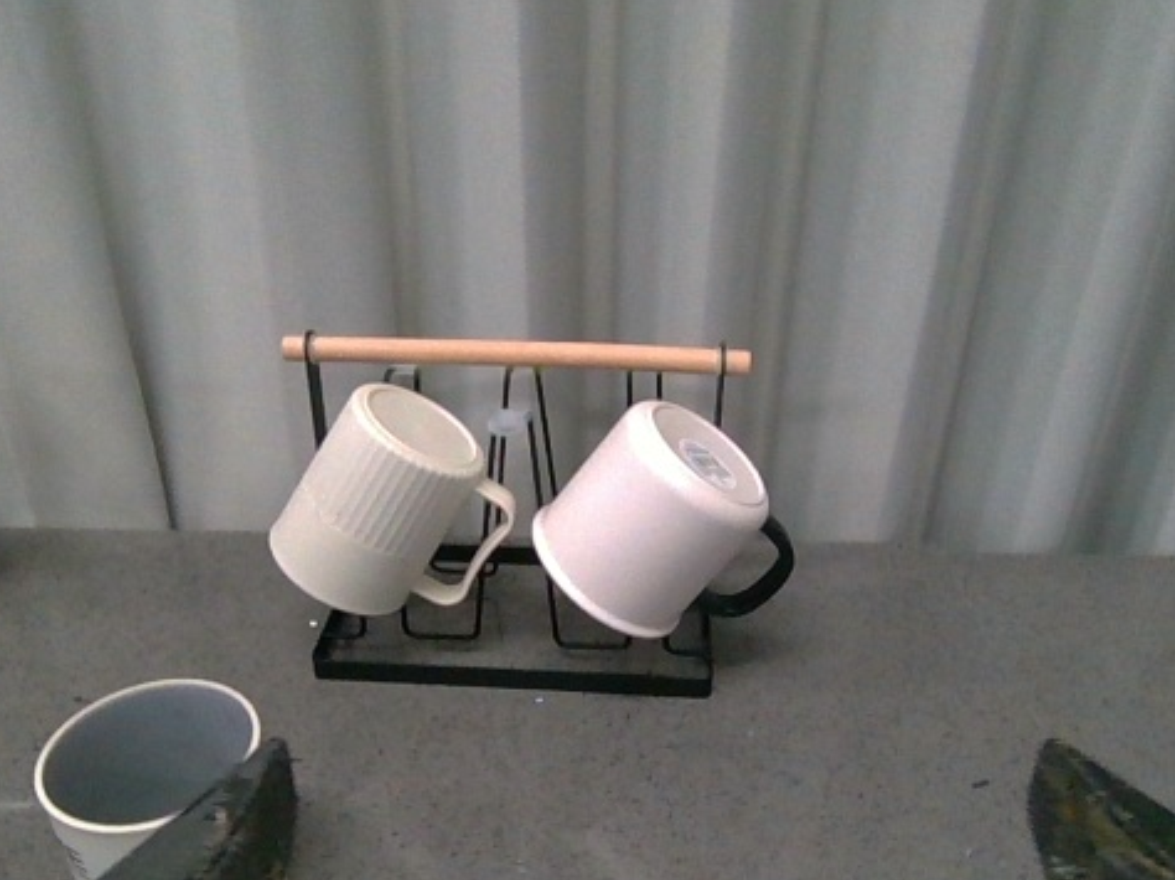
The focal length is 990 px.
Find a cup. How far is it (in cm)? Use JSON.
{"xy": [392, 474], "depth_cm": 47.4}
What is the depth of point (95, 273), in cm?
61.7
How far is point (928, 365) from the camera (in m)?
0.647
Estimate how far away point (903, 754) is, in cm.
51.2
